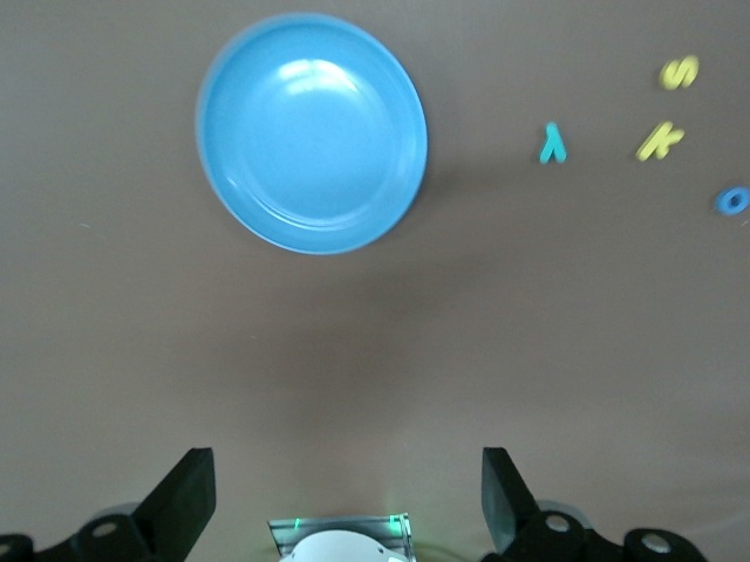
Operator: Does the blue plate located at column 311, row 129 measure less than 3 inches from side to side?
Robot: no
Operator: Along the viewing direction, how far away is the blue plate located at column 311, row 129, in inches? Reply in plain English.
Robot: 15.9 inches.
